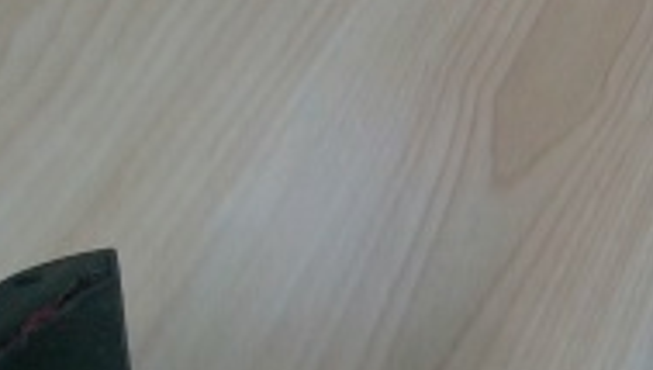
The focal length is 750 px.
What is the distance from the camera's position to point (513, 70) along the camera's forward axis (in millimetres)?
176

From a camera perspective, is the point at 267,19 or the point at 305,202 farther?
the point at 267,19

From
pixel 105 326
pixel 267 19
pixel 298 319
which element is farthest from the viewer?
pixel 267 19

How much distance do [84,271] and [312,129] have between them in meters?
0.095

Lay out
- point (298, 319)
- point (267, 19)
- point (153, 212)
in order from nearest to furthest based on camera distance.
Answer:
point (298, 319)
point (153, 212)
point (267, 19)

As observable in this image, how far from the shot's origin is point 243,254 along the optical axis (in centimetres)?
15.9

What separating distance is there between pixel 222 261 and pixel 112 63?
0.218 feet

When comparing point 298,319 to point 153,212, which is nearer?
point 298,319

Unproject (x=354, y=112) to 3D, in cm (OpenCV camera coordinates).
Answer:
(0.7, -1.6, 17.6)

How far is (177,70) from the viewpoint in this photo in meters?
0.192

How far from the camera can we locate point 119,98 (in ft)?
0.620

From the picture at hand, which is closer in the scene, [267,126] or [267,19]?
[267,126]

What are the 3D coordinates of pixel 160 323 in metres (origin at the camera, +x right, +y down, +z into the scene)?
(-0.033, 0.028, 0.152)

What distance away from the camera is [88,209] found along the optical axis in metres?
0.171

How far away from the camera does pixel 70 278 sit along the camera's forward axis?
0.085 metres

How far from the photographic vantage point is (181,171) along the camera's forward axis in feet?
0.569

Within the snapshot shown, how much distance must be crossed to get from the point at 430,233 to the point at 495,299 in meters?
0.020

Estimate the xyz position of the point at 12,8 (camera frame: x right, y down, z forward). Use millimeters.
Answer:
(-82, -46, 213)

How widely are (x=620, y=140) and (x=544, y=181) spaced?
0.020 meters

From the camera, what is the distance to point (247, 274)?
0.156 metres

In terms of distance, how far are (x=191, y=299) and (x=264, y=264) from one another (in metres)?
0.016

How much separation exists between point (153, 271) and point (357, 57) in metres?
0.070

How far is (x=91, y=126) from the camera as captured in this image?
18.5cm
